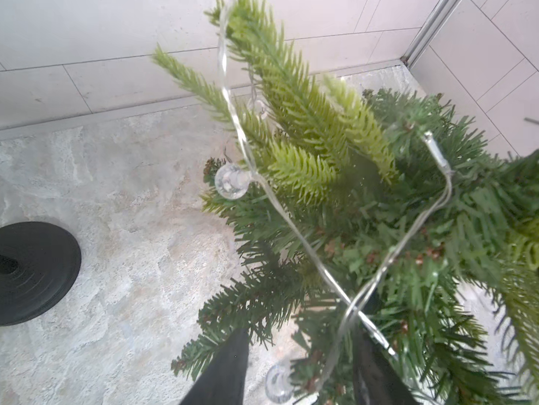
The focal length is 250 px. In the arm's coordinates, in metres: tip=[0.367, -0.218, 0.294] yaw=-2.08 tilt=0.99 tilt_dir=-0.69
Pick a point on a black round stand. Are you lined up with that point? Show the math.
Black round stand: pixel (17, 270)
Going straight down, the gripper lands at: (245, 337)
Error right in the picture ≈ -0.268 m
Error up in the picture ≈ 0.063 m
Picture right, in the arm's axes = (cos(yaw), sin(yaw)) = (cos(-2.08), sin(-2.08)) = (-0.487, -0.873)
Picture up, in the arm's axes = (-sin(yaw), cos(yaw)) = (0.873, -0.487)
Move = error right * picture right + error up * picture up = -0.268 * (-0.487, -0.873) + 0.063 * (0.873, -0.487) = (0.186, 0.203) m
Target = tip + move = (0.367, -0.218) + (0.186, 0.203) = (0.553, -0.015) m
Length of the move = sqrt(0.186^2 + 0.203^2) = 0.275 m
Lined up (within 0.02 m)? 0.275 >= 0.02, so no
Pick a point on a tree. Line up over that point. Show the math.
Tree: pixel (536, 225)
Going straight down, the gripper lands at: (245, 337)
Error right in the picture ≈ 0.081 m
Error up in the picture ≈ 0.034 m
Picture right, in the arm's axes = (cos(yaw), sin(yaw)) = (cos(-2.08), sin(-2.08)) = (-0.487, -0.873)
Picture up, in the arm's axes = (-sin(yaw), cos(yaw)) = (0.873, -0.487)
Move = error right * picture right + error up * picture up = 0.081 * (-0.487, -0.873) + 0.034 * (0.873, -0.487) = (-0.010, -0.087) m
Target = tip + move = (0.367, -0.218) + (-0.010, -0.087) = (0.357, -0.305) m
Length of the move = sqrt((-0.010)^2 + (-0.087)^2) = 0.088 m
Already lined up (within 0.02 m)? 0.088 >= 0.02, so no
